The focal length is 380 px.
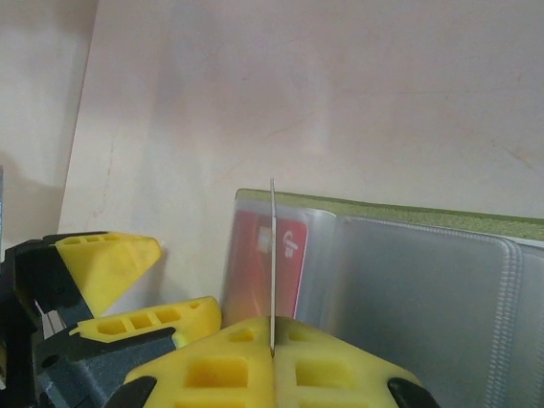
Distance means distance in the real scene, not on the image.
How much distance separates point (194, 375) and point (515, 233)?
9.0 cm

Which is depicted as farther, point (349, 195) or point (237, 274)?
point (237, 274)

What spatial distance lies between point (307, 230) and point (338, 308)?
0.031 m

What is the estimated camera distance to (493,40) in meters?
0.112

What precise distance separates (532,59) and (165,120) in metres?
0.248

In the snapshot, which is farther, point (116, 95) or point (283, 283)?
point (116, 95)

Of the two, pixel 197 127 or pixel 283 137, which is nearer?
pixel 283 137

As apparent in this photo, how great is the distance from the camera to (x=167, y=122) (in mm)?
290

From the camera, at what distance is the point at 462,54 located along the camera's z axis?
0.119 metres

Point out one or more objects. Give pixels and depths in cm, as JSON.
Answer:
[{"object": "credit card", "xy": [273, 250], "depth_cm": 15.3}]

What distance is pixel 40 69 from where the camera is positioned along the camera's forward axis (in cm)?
54.1

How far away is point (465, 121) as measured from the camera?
11.6 centimetres

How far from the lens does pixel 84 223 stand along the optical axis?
44.5 cm

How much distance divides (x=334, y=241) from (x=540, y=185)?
0.065 meters

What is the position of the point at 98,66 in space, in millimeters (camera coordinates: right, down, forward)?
(-226, -179, 483)

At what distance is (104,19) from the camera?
1.590 ft

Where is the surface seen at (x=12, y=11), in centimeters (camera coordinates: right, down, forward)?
(-35.9, -26.6, 51.0)

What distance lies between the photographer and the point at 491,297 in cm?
9.9
